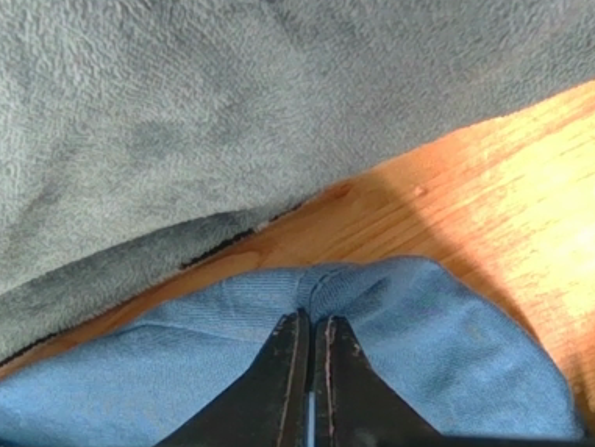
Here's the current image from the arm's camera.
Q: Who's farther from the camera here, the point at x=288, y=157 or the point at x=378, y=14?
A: The point at x=288, y=157.
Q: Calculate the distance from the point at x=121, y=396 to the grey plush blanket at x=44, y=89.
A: 0.126 meters.
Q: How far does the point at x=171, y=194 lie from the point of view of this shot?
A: 0.168 meters.
